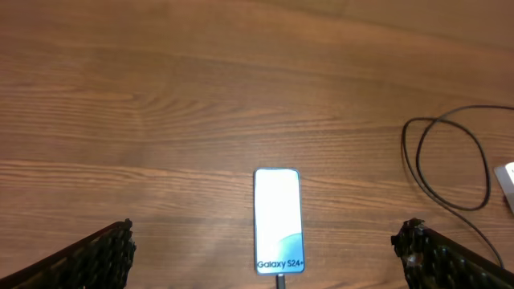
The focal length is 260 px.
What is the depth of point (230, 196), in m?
0.41
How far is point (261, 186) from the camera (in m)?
0.42
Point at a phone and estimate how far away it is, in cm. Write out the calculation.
Pixel: (277, 195)
Opposite edges: (277, 168), (280, 273)
Span in pixels = √((280 − 277)² + (273 − 168)²) = 105 px
Real span ≈ 15.8 cm
Depth = focal length × real span ÷ span in pixels = 260 × 15.8 ÷ 105 = 39.1 cm
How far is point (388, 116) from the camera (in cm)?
52.4
